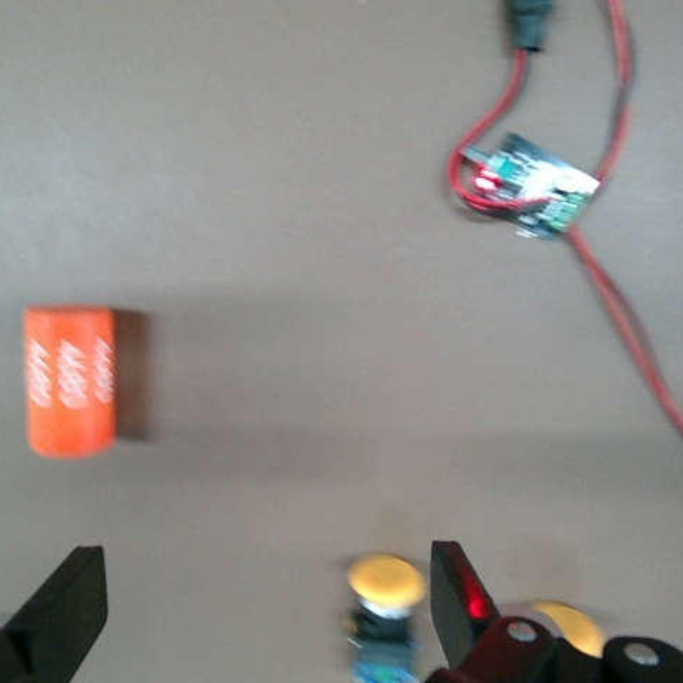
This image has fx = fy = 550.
The object referred to as the orange cylinder is roughly 3.3 inches long.
